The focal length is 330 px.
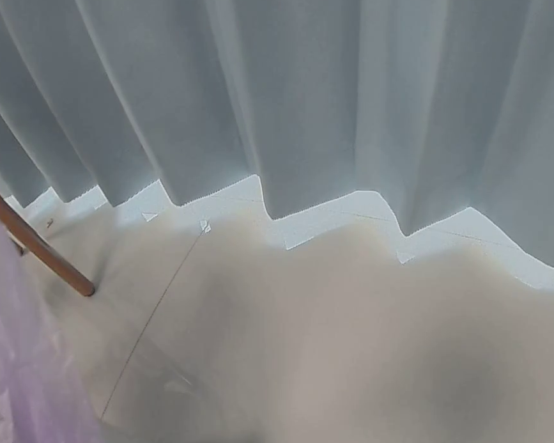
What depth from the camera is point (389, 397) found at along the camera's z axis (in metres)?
0.340

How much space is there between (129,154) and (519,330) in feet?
2.447

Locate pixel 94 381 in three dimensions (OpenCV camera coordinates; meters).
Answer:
(-0.297, 0.223, 0.461)

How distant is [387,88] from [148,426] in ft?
1.773

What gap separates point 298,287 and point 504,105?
1.235 feet

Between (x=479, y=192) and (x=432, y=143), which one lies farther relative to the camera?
(x=479, y=192)

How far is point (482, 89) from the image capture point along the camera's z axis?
1.107 feet

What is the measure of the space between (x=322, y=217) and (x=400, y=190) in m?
0.167

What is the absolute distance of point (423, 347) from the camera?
1.234 ft

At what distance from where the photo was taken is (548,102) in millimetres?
307

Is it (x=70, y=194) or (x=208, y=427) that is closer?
(x=208, y=427)

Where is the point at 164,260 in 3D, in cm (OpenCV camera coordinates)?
(-20.3, 6.2, 60.4)

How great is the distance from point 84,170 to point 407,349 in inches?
31.04

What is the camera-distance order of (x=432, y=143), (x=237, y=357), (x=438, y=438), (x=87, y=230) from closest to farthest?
(x=438, y=438) < (x=432, y=143) < (x=237, y=357) < (x=87, y=230)

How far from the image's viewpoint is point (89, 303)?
1.901 ft

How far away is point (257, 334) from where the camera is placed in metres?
0.450

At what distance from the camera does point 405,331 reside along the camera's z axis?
399 millimetres

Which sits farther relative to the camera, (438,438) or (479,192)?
(479,192)

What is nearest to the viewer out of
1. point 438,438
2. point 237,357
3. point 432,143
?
point 438,438

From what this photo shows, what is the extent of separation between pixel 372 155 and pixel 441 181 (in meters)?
0.119

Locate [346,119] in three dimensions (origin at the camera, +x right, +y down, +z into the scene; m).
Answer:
(0.092, -0.148, 0.477)

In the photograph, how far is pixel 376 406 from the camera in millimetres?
336

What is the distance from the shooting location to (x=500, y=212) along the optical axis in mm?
432
